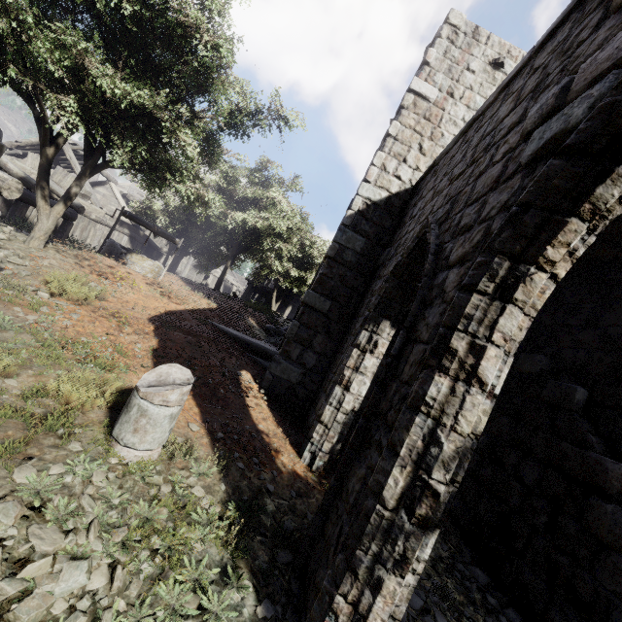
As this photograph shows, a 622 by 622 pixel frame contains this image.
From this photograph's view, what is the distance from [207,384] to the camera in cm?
554

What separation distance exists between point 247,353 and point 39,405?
537 cm

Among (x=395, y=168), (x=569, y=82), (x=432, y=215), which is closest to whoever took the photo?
(x=569, y=82)

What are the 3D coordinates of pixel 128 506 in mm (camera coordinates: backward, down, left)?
(-2723, 1714, 1595)

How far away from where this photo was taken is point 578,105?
7.18ft

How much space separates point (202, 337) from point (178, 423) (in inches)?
138

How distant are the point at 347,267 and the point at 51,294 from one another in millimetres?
5929

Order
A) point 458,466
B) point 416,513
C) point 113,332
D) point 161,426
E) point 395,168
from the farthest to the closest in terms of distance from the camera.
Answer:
point 395,168, point 113,332, point 161,426, point 458,466, point 416,513

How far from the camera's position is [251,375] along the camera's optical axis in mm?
7031

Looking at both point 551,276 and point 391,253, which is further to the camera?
point 391,253

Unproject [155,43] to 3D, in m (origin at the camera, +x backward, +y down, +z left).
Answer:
(-6.29, -5.42, 3.16)

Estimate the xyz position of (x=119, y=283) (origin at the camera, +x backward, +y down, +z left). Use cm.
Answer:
(-799, -71, 493)

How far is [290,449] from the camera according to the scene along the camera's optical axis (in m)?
5.17

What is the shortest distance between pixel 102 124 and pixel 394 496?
9246 mm

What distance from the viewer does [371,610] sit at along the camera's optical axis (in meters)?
2.04

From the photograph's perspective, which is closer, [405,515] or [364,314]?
[405,515]

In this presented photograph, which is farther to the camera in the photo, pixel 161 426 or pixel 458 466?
pixel 161 426

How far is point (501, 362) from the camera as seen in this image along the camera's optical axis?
2.30m

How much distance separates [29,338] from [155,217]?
18652 mm

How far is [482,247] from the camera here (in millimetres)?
2660

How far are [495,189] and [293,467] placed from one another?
4.42 m

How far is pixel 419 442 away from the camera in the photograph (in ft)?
7.28

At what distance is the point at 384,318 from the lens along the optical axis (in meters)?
5.07
